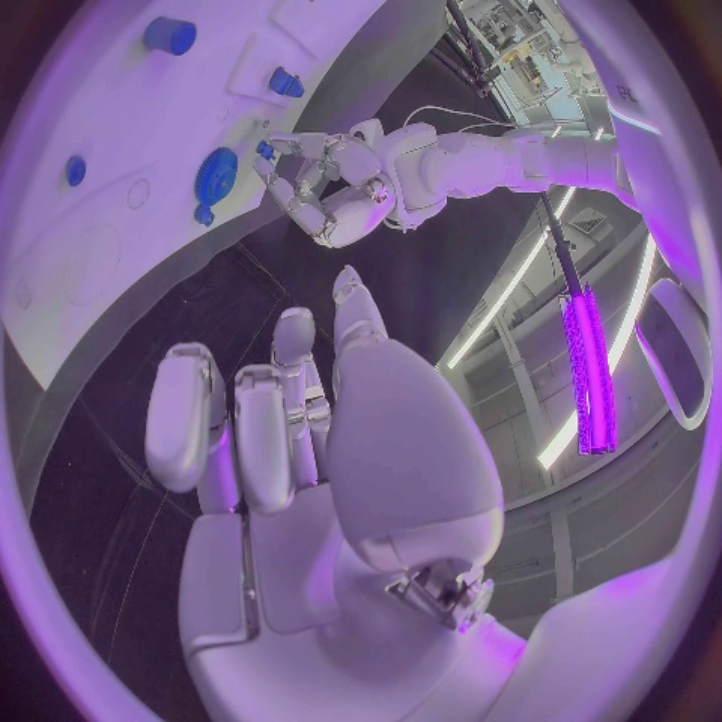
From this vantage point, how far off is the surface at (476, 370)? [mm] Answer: Its depth is about 2758 mm.
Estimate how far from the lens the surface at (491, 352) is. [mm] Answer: The camera is 2506 mm from the surface at (491, 352).
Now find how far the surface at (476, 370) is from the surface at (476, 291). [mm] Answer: About 2079 mm.
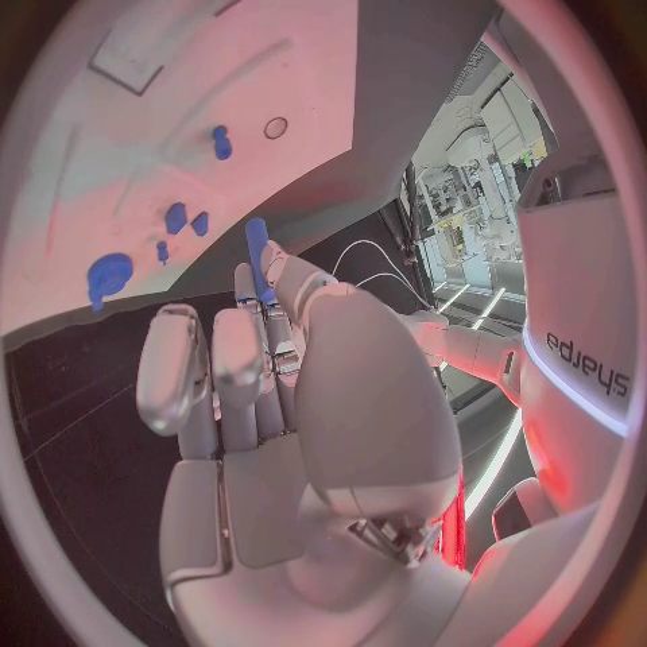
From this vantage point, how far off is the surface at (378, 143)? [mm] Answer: Its depth is about 218 mm.
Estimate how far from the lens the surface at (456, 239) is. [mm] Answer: The camera is 2411 mm from the surface at (456, 239).
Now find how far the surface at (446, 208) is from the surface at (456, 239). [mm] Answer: About 832 mm.
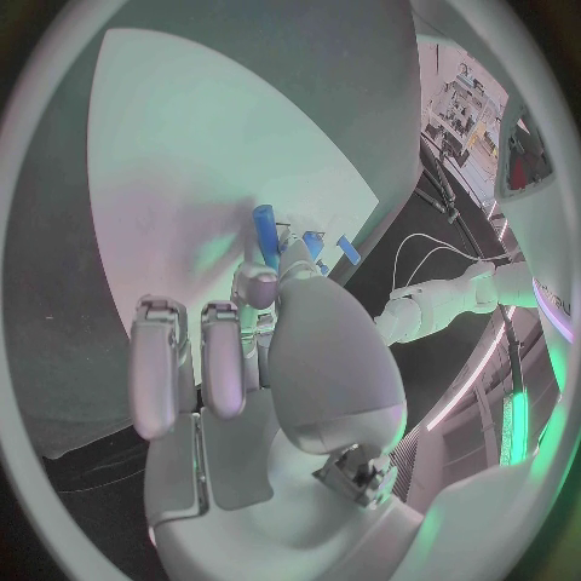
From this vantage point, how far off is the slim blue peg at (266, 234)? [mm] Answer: Its depth is about 114 mm.
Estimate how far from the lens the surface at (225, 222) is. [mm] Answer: The camera is 104 mm from the surface at (225, 222).
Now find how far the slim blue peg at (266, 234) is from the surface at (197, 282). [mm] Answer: About 64 mm.
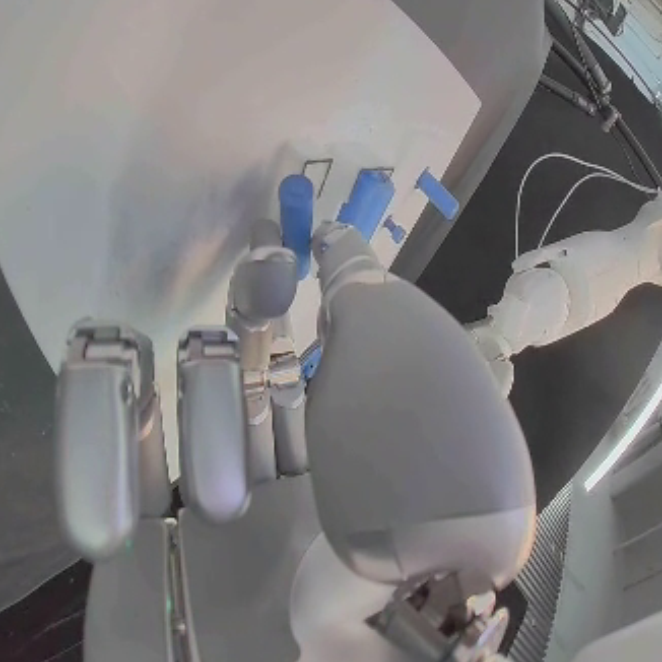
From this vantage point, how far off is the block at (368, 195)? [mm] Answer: Its depth is about 137 mm.
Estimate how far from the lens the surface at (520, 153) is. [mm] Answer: The camera is 533 mm from the surface at (520, 153).
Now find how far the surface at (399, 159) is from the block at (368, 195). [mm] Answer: About 76 mm.
